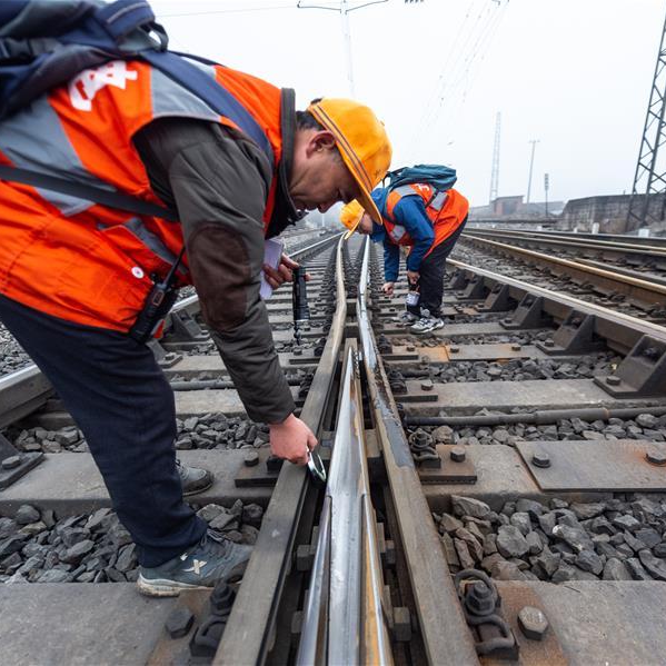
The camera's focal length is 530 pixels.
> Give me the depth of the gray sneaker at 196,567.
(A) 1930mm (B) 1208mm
(B)
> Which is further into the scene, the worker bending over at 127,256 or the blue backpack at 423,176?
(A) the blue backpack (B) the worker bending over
(A)
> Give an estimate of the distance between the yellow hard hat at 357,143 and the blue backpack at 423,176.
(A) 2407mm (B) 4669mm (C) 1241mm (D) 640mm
(A)
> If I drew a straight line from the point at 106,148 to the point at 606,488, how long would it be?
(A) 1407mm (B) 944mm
(A)
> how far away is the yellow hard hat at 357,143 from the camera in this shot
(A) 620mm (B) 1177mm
(B)
